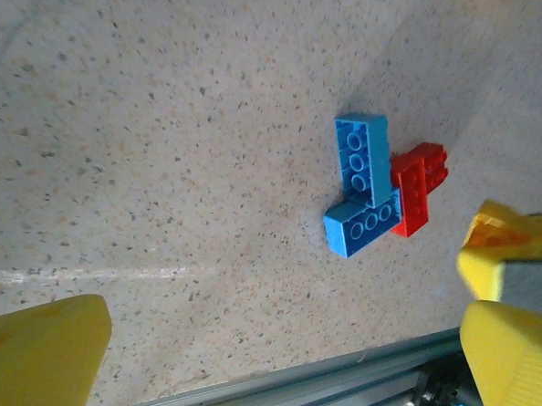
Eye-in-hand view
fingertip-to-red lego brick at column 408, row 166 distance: 9 inches.
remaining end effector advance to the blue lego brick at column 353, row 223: 6 inches.
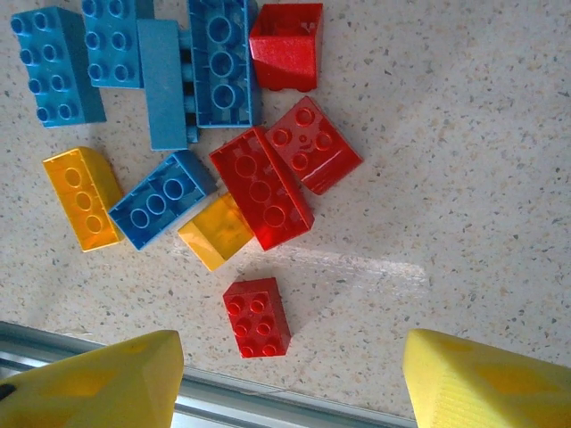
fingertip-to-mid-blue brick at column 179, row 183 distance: 5 inches.
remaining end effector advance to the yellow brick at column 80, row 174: 5 inches.
